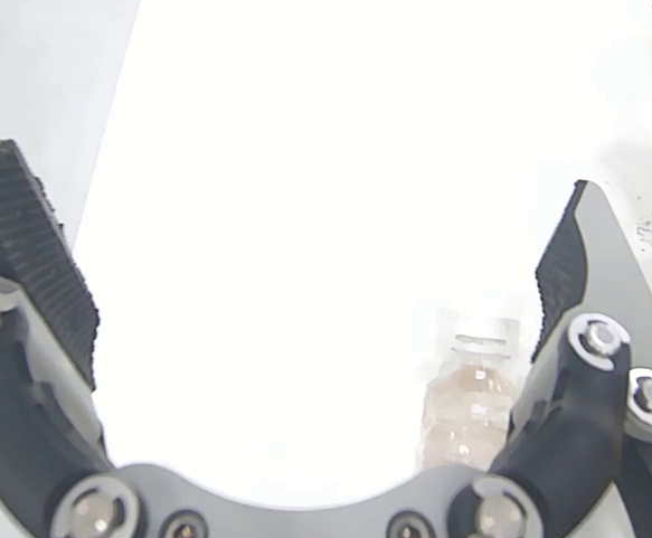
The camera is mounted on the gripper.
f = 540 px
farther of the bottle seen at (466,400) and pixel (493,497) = bottle seen at (466,400)
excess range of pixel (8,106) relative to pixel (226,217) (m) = 0.869
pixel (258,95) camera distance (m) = 0.391
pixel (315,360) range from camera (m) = 0.373
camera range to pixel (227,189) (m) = 0.397
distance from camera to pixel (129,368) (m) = 0.416
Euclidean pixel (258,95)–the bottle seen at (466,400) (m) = 0.253
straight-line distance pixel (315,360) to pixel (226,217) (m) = 0.120
